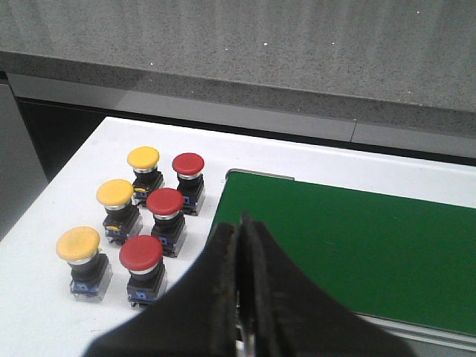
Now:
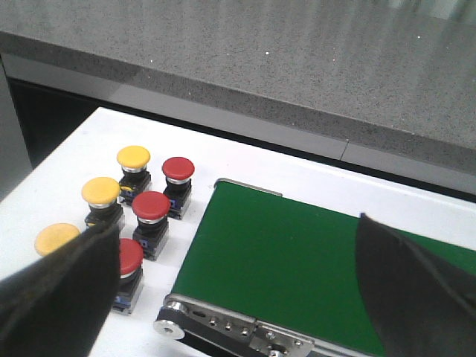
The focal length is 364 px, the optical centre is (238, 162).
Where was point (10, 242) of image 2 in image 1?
[33, 253]
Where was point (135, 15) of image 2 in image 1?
[132, 23]
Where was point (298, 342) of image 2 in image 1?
hidden
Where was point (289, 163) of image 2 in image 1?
[299, 150]
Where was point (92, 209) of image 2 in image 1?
[109, 212]
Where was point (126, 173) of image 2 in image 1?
[137, 175]
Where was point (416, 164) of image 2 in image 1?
[428, 137]
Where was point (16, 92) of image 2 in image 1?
[25, 111]
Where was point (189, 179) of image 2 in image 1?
[200, 174]
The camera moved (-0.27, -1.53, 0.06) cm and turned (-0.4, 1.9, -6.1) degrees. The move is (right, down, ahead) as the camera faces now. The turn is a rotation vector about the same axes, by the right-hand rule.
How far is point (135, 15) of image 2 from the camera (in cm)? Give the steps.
In image 1: (132, 23)
Lens distortion: small
Corrected for the turn = (132, 23) rotated by (0.4, -1.9, 6.1) degrees = (134, 7)
Parallax in y = 7 − 15 = -8 px, too small to triangulate
Depth ≈ 68.9 cm
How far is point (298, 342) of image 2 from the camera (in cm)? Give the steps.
In image 1: hidden, so can't triangulate
Depth ≈ 30.6 cm
